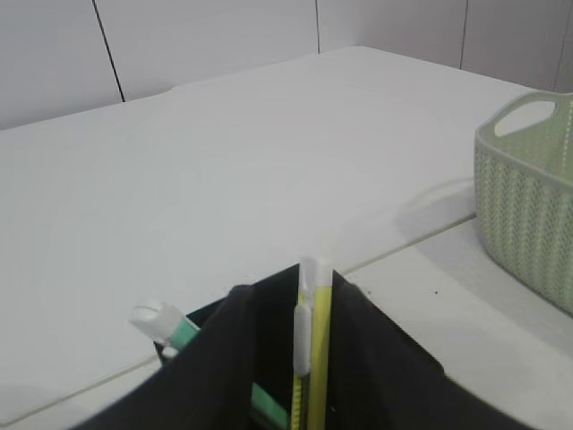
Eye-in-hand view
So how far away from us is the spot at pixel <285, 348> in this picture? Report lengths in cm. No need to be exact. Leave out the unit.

19

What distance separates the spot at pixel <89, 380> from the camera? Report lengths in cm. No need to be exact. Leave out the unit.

27

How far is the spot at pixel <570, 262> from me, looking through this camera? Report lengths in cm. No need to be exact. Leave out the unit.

25

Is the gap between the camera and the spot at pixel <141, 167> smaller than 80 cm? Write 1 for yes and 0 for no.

1

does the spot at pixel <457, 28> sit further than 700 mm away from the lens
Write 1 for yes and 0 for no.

1

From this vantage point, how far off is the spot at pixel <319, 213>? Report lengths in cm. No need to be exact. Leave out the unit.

41

